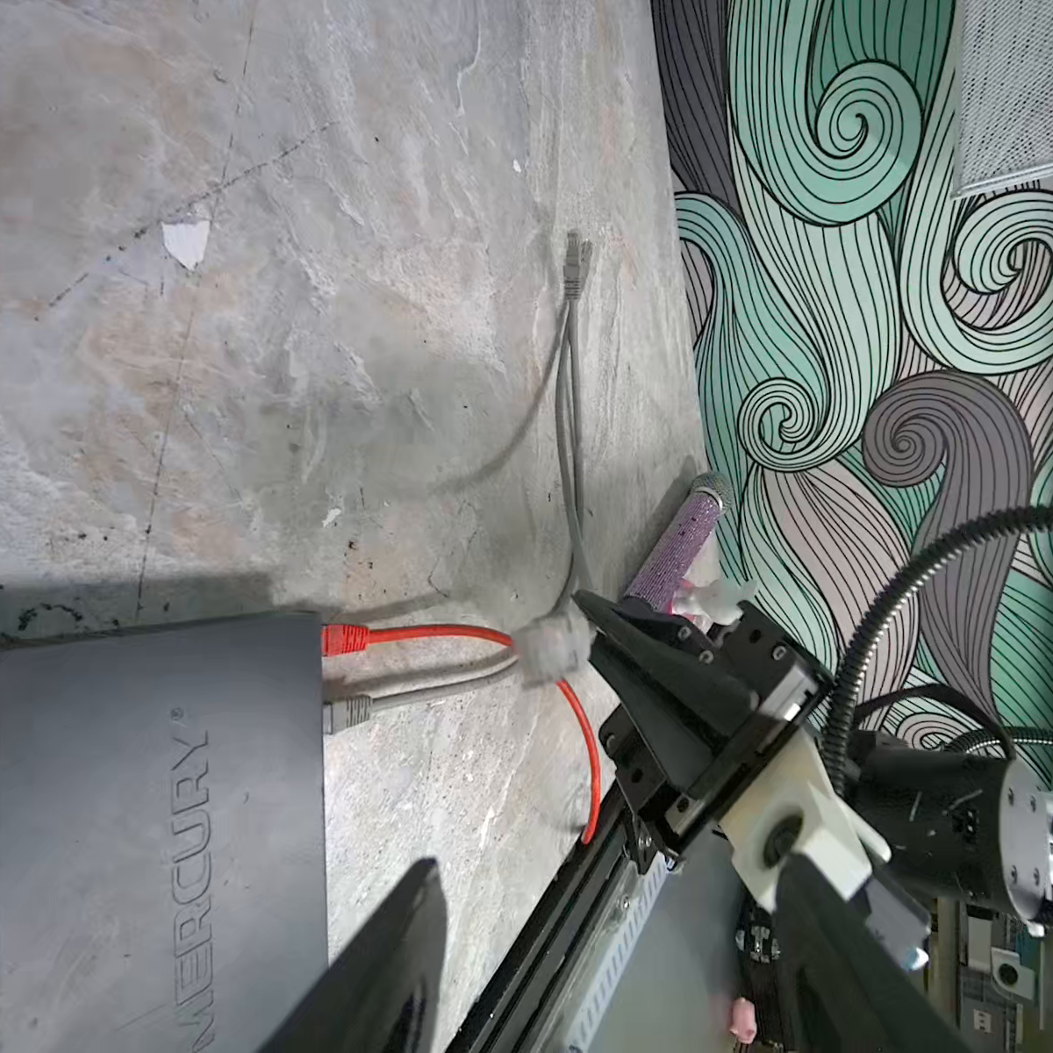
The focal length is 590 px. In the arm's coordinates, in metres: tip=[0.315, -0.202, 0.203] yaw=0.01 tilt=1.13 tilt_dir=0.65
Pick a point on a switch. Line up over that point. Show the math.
Switch: pixel (146, 821)
Where the gripper would land: (111, 755)
Gap right in the picture ≈ 0.011 m
Gap up in the picture ≈ -0.021 m
Picture right, in the arm's axes = (cos(yaw), sin(yaw)) = (cos(0.01), sin(0.01)) = (1.000, 0.010)
Picture up, in the arm's axes = (-sin(yaw), cos(yaw)) = (-0.010, 1.000)
Move = gap right × picture right + gap up × picture up = 0.011 × (1.000, 0.010) + (-0.021) × (-0.010, 1.000) = (0.011, -0.021) m
Target = tip + move = (0.315, -0.202) + (0.011, -0.021) = (0.326, -0.223) m
Length of the move = √(0.011² + (-0.021)²) = 0.024 m
Lined up before moving (within 0.02 m)? 0.024 ≥ 0.02, so no
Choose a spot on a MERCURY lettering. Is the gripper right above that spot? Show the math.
MERCURY lettering: pixel (187, 876)
Where the gripper would land: (111, 755)
Gap right in the picture ≈ 0.025 m
Gap up in the picture ≈ -0.041 m
Picture right, in the arm's axes = (cos(yaw), sin(yaw)) = (cos(0.01), sin(0.01)) = (1.000, 0.010)
Picture up, in the arm's axes = (-sin(yaw), cos(yaw)) = (-0.010, 1.000)
Move = gap right × picture right + gap up × picture up = 0.025 × (1.000, 0.010) + (-0.041) × (-0.010, 1.000) = (0.025, -0.041) m
Target = tip + move = (0.315, -0.202) + (0.025, -0.041) = (0.340, -0.243) m
Length of the move = √(0.025² + (-0.041)²) = 0.048 m
Lined up (within 0.02 m)? 0.048 ≥ 0.02, so no
